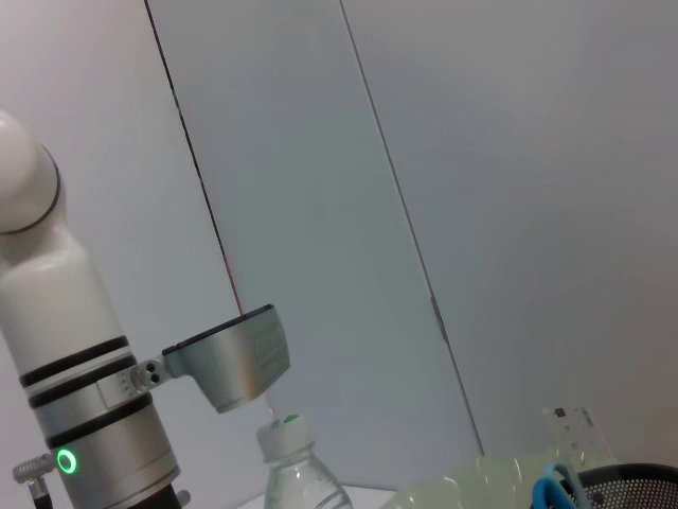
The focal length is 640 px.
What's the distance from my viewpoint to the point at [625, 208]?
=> about 18.5 in
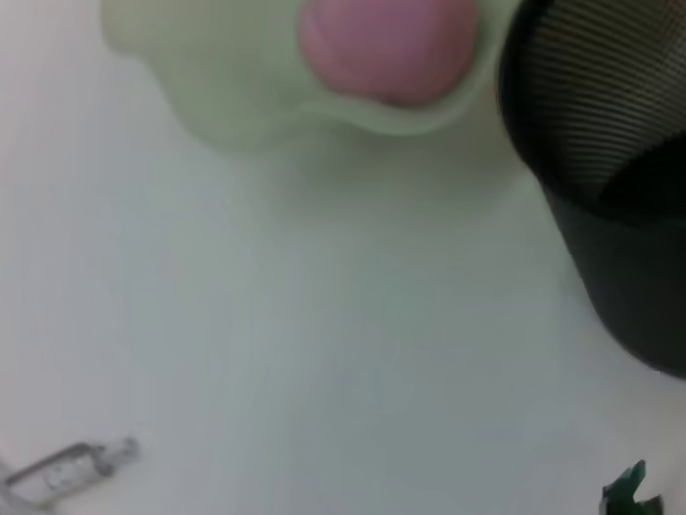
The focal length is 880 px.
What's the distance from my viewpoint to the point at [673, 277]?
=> about 7.3 in
